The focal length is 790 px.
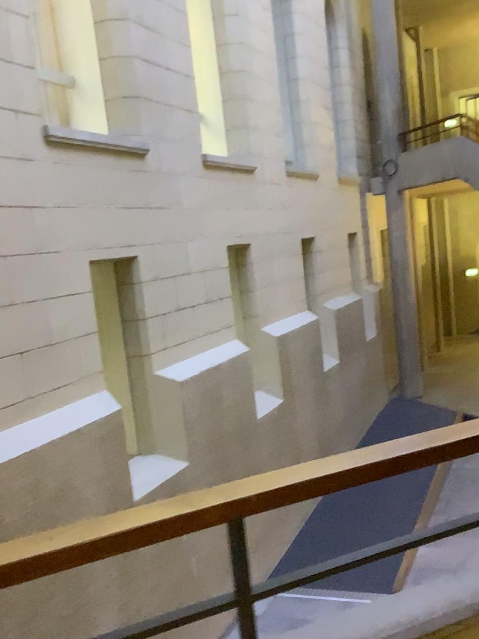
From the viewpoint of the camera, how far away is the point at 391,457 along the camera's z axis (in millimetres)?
1865

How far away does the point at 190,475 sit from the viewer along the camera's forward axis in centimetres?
181

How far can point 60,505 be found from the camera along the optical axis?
5.31 ft

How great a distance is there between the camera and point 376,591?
6.58ft

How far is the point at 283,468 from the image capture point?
1.81m

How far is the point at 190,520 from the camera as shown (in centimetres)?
161

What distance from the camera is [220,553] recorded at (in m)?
1.69

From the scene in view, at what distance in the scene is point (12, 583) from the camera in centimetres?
146
